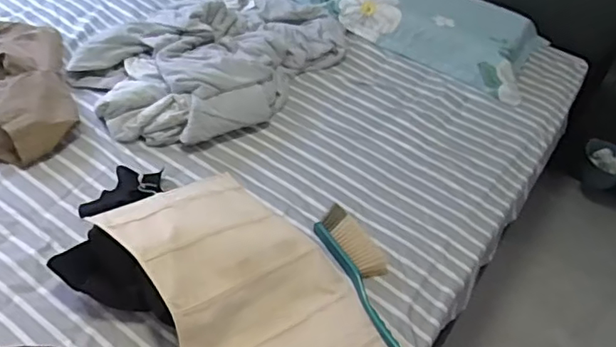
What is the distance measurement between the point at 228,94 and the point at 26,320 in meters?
0.745

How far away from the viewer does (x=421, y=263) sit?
1267 millimetres

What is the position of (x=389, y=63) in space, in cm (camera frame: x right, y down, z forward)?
(27.1, -36.7, 190.9)

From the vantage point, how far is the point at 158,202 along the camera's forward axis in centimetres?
120.2

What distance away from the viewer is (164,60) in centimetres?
151.6

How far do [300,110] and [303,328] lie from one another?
736mm

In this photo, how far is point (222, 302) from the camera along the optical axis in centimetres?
104.5

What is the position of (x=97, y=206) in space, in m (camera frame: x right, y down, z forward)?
(-0.465, 0.072, 1.221)

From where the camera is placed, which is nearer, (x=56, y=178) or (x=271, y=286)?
(x=271, y=286)

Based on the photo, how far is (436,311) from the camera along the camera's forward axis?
1190mm

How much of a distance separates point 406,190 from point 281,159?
1.058 feet

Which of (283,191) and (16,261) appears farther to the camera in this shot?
(283,191)

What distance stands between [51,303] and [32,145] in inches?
16.89

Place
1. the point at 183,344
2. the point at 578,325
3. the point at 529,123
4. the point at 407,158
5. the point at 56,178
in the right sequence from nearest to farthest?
the point at 183,344
the point at 56,178
the point at 407,158
the point at 529,123
the point at 578,325

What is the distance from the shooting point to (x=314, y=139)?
1.535 metres

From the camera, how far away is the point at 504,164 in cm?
156.8

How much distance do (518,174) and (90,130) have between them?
3.738ft

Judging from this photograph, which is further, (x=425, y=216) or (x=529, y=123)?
(x=529, y=123)

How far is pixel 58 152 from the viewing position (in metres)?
1.375

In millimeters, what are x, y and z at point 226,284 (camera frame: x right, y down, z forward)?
(-157, 214, 1074)

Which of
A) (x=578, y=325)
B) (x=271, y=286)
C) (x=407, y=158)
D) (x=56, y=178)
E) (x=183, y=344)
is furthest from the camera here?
(x=578, y=325)

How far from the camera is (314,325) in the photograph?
3.559 ft

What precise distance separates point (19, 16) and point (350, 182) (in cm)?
119.3
